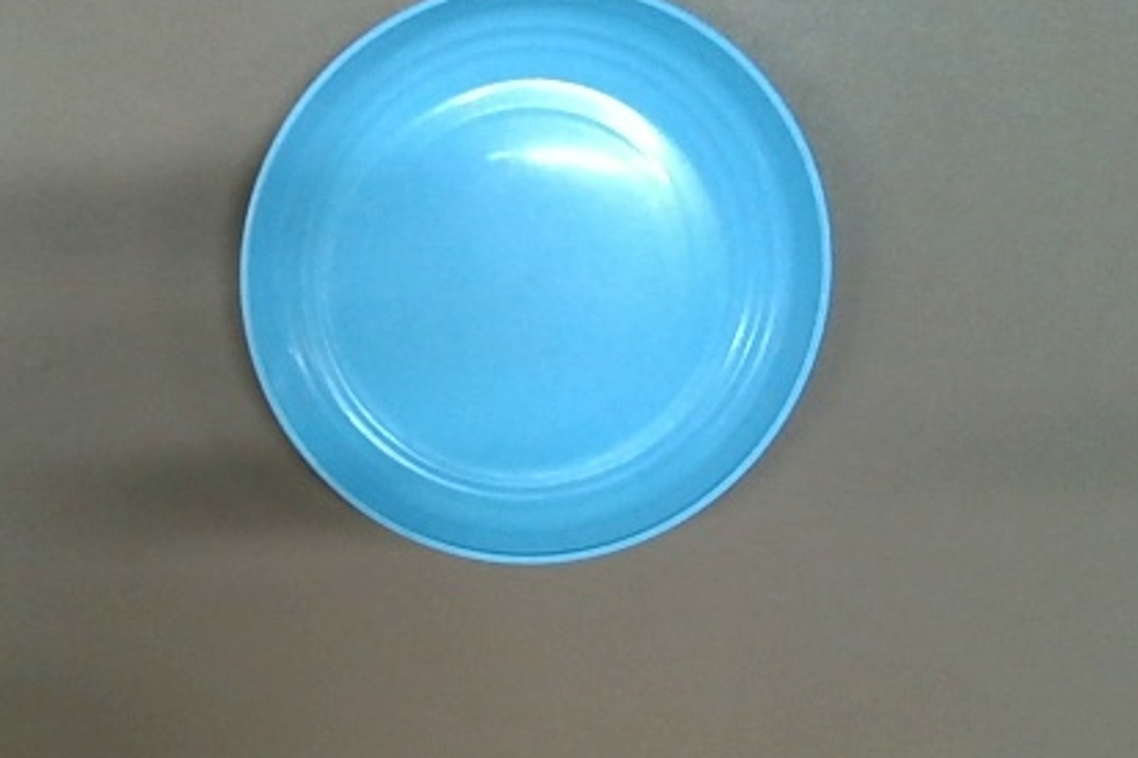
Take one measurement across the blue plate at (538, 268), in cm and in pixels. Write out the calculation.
True span ≈ 19.5 cm
Edges: (241, 271), (830, 271)
Apparent span = 830 - 241 = 589 px
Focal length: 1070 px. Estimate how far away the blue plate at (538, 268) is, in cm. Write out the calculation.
Distance = focal length * true span / apparent span = 1070 * 19.5 / 589 = 35.4 cm
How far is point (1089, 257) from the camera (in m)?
0.368
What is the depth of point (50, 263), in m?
0.387
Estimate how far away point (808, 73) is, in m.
0.354
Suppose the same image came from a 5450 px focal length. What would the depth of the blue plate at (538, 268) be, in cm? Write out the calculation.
Distance = focal length * true span / apparent span = 5450 * 19.5 / 589 = 180.4 cm
